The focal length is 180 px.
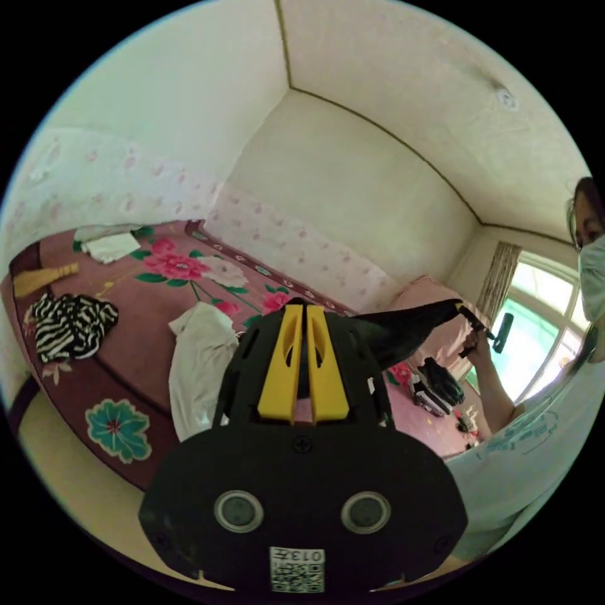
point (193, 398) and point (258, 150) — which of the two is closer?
point (193, 398)

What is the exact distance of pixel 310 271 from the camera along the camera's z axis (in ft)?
6.438

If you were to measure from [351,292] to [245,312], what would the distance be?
145.9cm

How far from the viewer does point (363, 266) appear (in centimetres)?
197.0

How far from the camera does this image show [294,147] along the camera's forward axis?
145.9cm

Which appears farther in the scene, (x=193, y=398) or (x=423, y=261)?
(x=423, y=261)

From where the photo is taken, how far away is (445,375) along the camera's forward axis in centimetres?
88.4

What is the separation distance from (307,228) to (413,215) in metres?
1.308

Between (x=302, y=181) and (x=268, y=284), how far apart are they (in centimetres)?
118.0

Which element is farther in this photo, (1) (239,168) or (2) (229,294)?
(1) (239,168)

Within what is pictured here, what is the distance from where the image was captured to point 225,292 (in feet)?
3.303

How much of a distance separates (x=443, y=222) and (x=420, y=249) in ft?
1.871

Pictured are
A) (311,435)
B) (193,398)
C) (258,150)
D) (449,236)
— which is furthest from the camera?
(449,236)

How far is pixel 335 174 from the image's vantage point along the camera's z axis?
5.198 feet

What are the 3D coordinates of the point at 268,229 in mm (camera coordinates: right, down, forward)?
(-405, -848, 1785)

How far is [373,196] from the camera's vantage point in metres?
1.669

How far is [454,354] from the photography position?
1305 mm

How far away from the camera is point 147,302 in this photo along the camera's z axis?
0.569 meters

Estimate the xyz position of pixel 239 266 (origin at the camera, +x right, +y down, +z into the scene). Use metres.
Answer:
(-0.573, -0.355, 1.461)

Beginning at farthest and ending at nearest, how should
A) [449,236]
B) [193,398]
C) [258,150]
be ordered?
1. [449,236]
2. [258,150]
3. [193,398]

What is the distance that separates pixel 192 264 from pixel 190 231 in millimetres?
766

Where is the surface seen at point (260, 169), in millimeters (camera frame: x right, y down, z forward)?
(-487, -1495, 1542)

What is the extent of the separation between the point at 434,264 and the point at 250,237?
2.348 m
